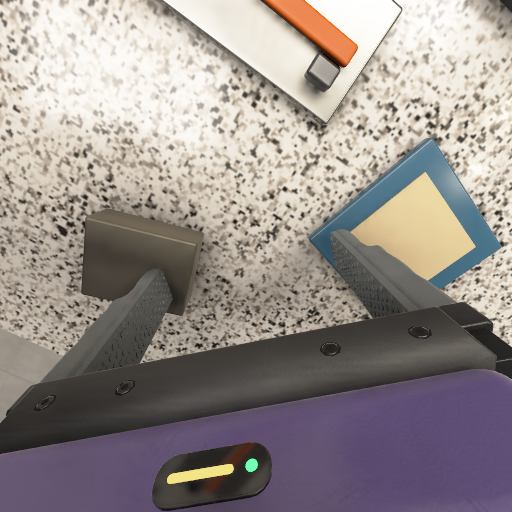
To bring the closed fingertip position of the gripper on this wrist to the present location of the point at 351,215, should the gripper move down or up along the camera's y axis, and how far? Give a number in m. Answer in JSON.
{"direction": "up", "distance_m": 0.035}

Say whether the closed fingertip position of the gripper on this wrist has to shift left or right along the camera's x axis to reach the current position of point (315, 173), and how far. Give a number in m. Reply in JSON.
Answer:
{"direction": "right", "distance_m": 0.045}

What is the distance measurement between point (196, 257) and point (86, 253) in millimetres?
69

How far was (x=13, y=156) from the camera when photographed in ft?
0.61

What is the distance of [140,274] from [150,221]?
0.122 feet

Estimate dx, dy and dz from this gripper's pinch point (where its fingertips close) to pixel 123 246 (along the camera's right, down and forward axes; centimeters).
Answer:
(-7.9, -1.3, -0.7)

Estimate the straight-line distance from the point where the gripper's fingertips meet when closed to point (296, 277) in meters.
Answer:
0.05

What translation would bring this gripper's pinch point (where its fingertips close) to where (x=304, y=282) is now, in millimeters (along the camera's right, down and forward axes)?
(43, 14, 34)

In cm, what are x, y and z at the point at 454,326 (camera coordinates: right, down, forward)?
(4.5, 1.6, 6.4)

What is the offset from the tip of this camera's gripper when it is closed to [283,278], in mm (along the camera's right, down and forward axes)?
(26, 10, 33)

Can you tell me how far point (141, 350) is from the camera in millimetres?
138

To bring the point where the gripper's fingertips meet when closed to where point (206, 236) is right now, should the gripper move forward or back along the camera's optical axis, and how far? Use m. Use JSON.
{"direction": "forward", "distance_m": 0.021}

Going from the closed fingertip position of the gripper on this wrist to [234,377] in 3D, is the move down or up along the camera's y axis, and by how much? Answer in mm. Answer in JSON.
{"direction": "down", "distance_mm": 21}

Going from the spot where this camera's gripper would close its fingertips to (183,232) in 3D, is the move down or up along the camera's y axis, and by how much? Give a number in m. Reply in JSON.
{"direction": "up", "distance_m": 0.023}

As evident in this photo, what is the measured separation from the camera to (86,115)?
0.583 ft

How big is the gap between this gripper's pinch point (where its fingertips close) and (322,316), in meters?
0.09

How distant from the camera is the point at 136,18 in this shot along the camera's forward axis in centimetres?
16.1

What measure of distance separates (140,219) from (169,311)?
66 mm

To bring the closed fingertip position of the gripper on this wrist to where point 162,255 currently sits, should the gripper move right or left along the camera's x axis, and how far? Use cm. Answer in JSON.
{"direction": "left", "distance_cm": 5.5}

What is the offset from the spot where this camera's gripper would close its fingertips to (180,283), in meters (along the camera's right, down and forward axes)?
(-0.045, 0.011, 0.003)
